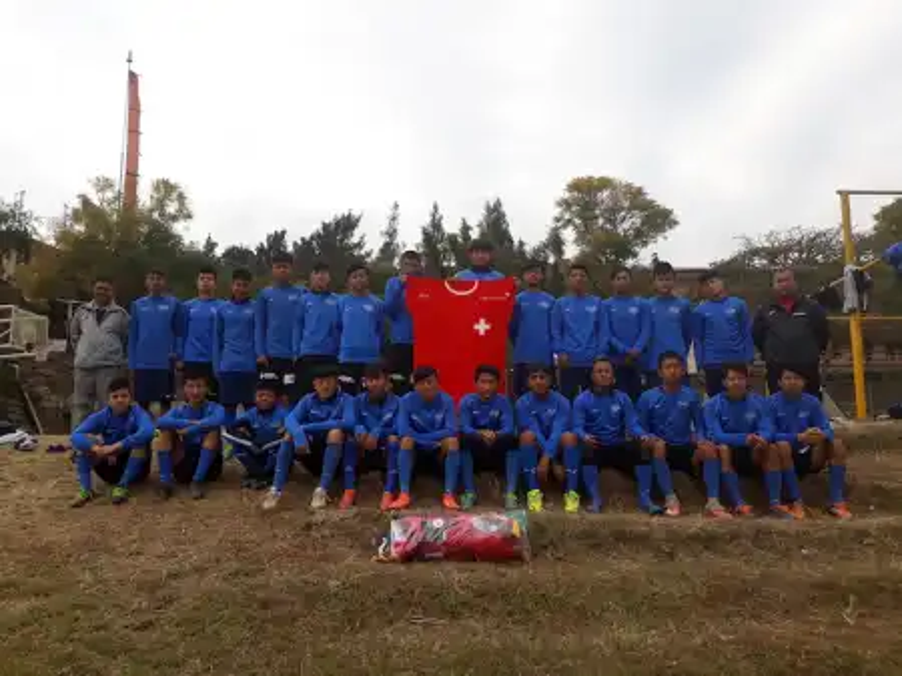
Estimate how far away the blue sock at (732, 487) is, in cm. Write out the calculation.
Edges: (728, 472), (738, 507)
Real size ≈ 32.8 cm
Size in pixels = sqrt((738 - 728)^2 + (507 - 472)^2) = 36 px
Focal length ≈ 750 px
Depth = focal length * real size / size in pixels = 750 * 32.8 / 36 = 683.3 cm
